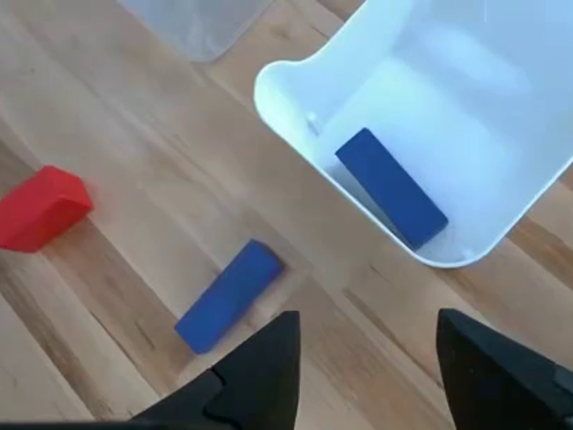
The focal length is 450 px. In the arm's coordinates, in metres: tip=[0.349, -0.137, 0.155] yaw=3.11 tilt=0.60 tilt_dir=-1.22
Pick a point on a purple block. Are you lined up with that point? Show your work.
Purple block: at (393, 187)
Where the gripper would land if lowered straight down: (417, 334)
Offset right in the image ≈ -0.011 m
Offset up in the image ≈ 0.083 m
Image right, in the arm's axes = (cos(yaw), sin(yaw)) = (cos(3.11), sin(3.11)) = (-1.000, 0.032)
Image up, in the arm's axes = (-sin(yaw), cos(yaw)) = (-0.032, -1.000)
Move = offset right · image right + offset up · image up = -0.011 · (-1.000, 0.032) + 0.083 · (-0.032, -1.000) = (0.008, -0.083) m
Goal = tip + move = (0.349, -0.137) + (0.008, -0.083) = (0.357, -0.220) m
Length of the move = √(0.008² + (-0.083)²) = 0.083 m
Lined up (within 0.02 m)? 0.083 ≥ 0.02, so no
